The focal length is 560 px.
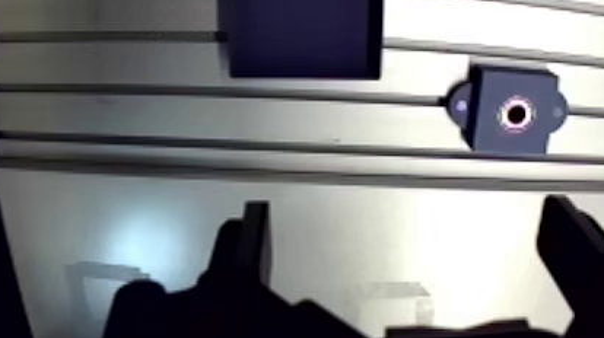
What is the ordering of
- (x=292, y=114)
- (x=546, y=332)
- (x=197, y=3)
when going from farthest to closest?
(x=292, y=114) → (x=197, y=3) → (x=546, y=332)

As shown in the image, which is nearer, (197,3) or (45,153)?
(197,3)

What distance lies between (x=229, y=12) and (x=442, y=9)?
181 mm

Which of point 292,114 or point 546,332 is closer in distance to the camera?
point 546,332

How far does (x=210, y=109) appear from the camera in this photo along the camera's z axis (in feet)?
1.638

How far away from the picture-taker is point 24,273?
1.843 ft

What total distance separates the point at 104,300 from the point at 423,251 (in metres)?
0.342

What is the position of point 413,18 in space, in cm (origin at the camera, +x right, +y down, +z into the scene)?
(9.6, -12.9, 46.2)

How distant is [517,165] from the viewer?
1.695 ft

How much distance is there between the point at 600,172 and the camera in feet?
1.699

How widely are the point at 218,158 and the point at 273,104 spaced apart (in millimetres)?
75

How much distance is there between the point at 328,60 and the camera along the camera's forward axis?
1.548 feet

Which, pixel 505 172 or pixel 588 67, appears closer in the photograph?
pixel 588 67

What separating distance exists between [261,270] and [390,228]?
15.99 inches

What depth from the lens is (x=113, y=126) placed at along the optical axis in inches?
19.96

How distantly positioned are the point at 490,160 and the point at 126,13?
0.364 metres

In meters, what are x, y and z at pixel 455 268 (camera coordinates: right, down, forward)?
(0.157, 0.103, 0.552)

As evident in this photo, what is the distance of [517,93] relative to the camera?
461mm

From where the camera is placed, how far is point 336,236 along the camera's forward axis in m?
0.536

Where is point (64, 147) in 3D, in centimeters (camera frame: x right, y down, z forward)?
(-23.4, -2.0, 51.8)

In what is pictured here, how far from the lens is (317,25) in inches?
18.16

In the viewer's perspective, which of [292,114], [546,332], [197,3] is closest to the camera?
[546,332]

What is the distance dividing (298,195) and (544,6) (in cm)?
28.7
